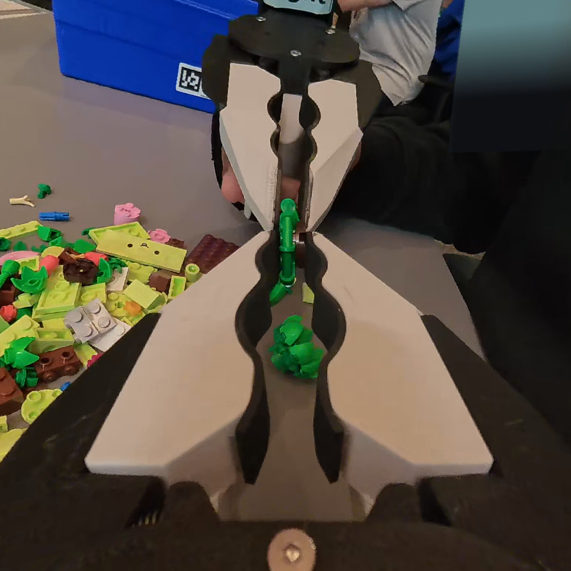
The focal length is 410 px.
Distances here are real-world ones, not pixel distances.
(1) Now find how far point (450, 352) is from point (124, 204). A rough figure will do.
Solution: distance from point (124, 204) to point (450, 352) is roughly 27 centimeters
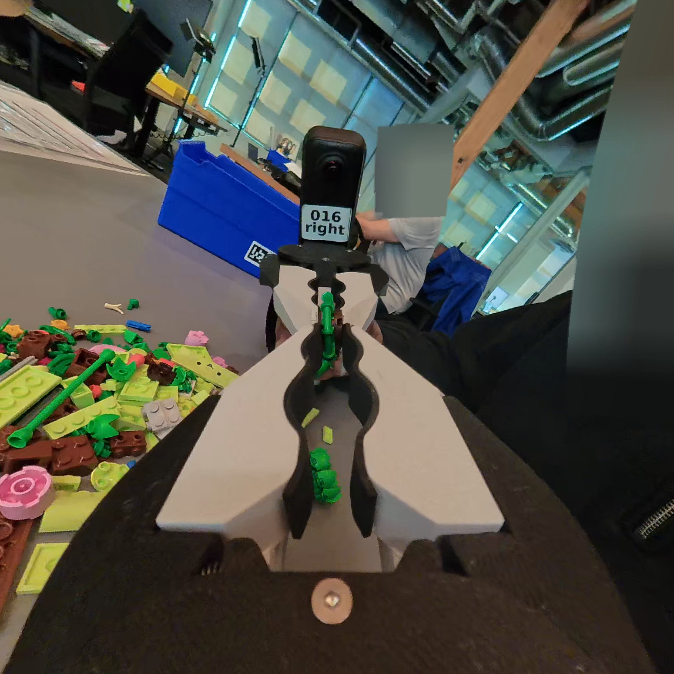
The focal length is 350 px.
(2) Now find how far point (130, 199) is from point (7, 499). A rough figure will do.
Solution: distance from point (7, 499) to point (130, 199) is roughly 46 centimeters
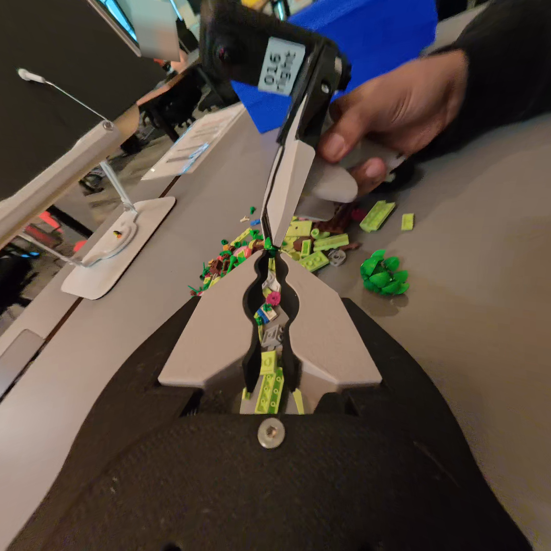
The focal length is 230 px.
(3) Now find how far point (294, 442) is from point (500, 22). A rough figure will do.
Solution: distance from point (500, 22) to point (294, 442) is roughly 31 centimeters
